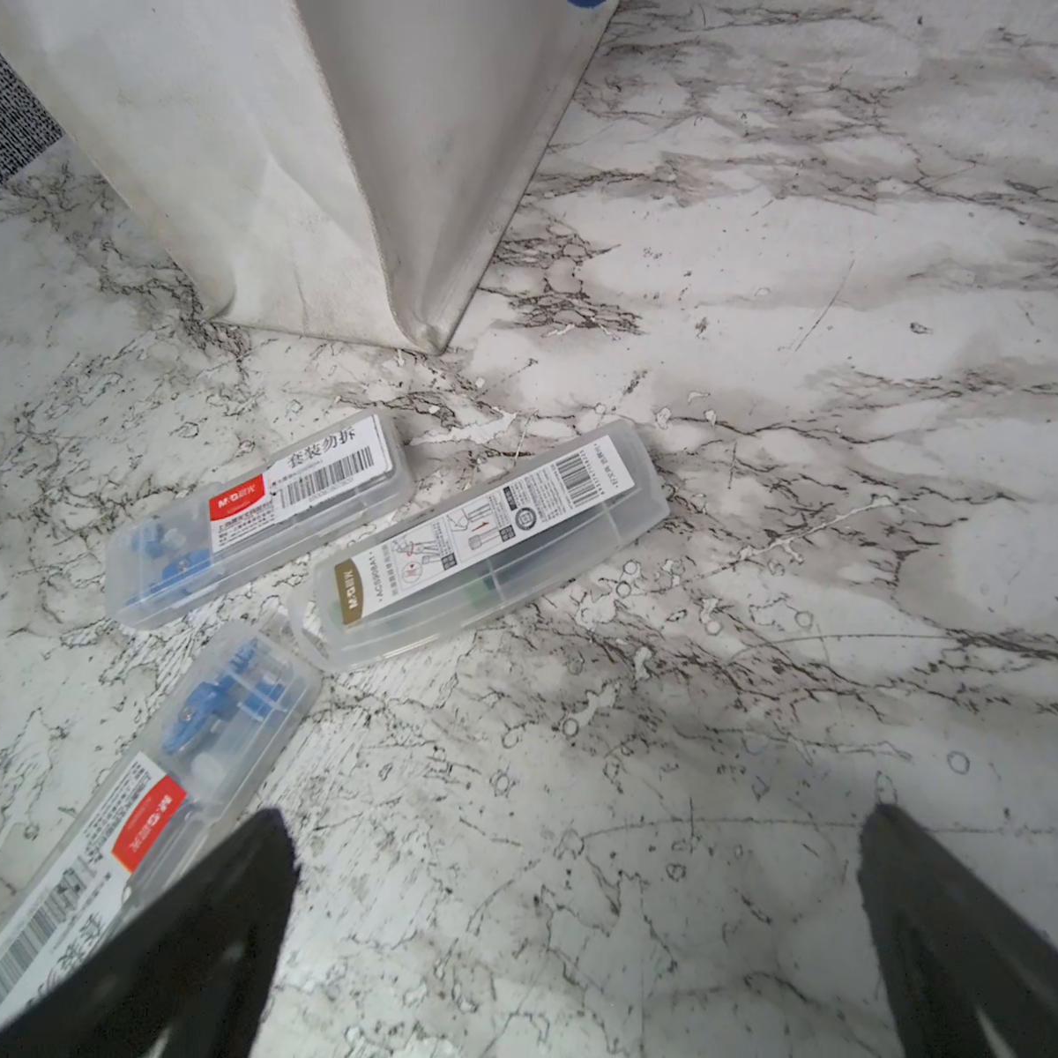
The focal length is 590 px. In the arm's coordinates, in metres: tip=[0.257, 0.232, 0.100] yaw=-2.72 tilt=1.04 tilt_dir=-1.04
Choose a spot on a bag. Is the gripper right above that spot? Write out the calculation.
Bag: pixel (322, 145)
Spot straight below the gripper: (635, 880)
Gap right in the image ≈ -0.098 m
Gap up in the image ≈ 0.223 m
Image right, in the arm's axes = (cos(yaw), sin(yaw)) = (cos(-2.72), sin(-2.72)) = (-0.912, -0.409)
Image up, in the arm's axes = (-sin(yaw), cos(yaw)) = (0.409, -0.912)
Move = gap right · image right + gap up · image up = -0.098 · (-0.912, -0.409) + 0.223 · (0.409, -0.912) = (0.181, -0.163) m
Target = tip + move = (0.257, 0.232) + (0.181, -0.163) = (0.438, 0.069) m
Distance to move = √(0.181² + (-0.163)²) = 0.244 m
Lined up (within 0.02 m)? 0.244 ≥ 0.02, so no
